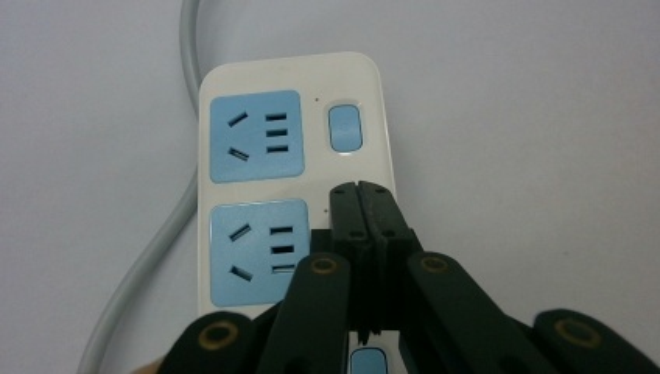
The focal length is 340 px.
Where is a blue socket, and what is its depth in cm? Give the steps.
Position in the image: (252, 136)
Edges: (210, 140), (300, 132)
Size in the image = sqrt((300 - 210)^2 + (140 - 132)^2) = 90 px
Physical size: about 3.3 cm
Distance from the camera = focal length * physical size / size in the image = 340 * 3.3 / 90 = 12.5 cm
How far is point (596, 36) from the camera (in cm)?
16.3
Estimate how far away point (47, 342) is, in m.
0.138
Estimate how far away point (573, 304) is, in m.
0.135
